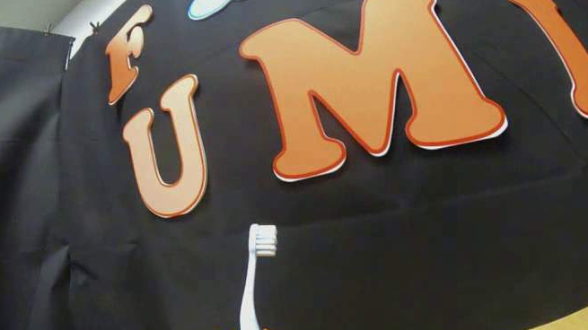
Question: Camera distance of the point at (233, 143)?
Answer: 49 cm

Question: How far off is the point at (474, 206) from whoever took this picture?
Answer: 33 cm

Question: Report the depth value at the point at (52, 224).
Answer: 67 cm

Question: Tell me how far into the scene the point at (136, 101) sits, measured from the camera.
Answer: 64 cm

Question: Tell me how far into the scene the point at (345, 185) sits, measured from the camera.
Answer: 41 cm

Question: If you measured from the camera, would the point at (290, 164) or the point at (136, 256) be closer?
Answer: The point at (290, 164)

